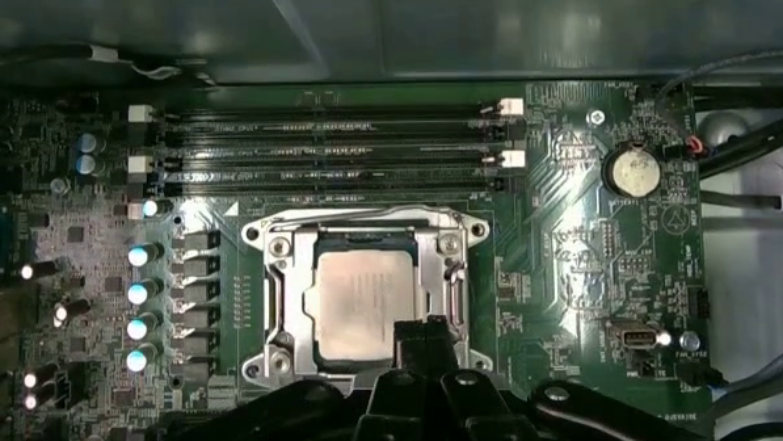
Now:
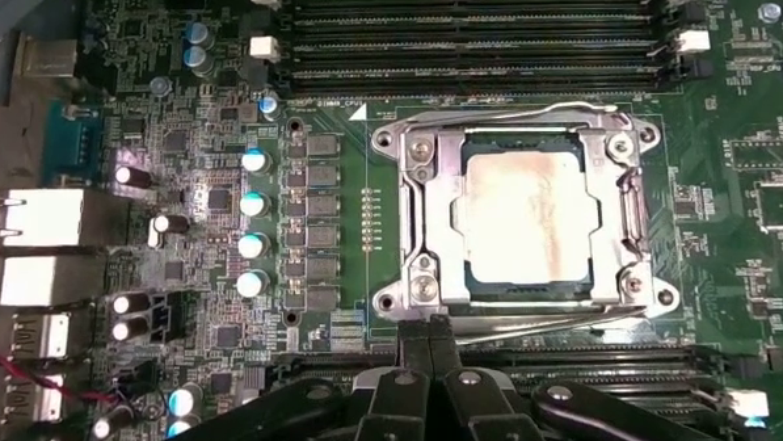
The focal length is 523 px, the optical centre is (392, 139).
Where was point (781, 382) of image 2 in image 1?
hidden
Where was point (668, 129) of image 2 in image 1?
[498, 223]
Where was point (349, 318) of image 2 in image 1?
[223, 382]
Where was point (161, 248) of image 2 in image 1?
[67, 326]
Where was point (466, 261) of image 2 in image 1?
[315, 341]
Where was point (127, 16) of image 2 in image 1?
[28, 119]
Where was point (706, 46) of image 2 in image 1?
[522, 163]
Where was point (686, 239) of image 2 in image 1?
[504, 318]
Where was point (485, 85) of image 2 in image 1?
[341, 185]
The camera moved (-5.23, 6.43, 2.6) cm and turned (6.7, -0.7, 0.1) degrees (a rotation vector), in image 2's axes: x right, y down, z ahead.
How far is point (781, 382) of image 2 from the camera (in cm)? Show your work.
Same point in image 1: hidden, so can't triangulate
Depth by eye ≈ 17.0 cm
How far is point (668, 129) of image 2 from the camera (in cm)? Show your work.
Same point in image 1: (498, 223)
Lens distortion: small
Corrected for the turn = (498, 223) rotated by (-6.7, 0.7, -0.1) degrees = (508, 287)
Shift in x = 508 - 668 = -160 px
Pixels from centre = 508 - 392 = 116 px
Depth = (focal length * move right - pixels from centre * move ahead) / shift = (523 * (-5.23) - 116 * 2.6) / (-160) = (-2735.29 - 301.6) / (-160) = -3036.89 / (-160) = 19.0 cm
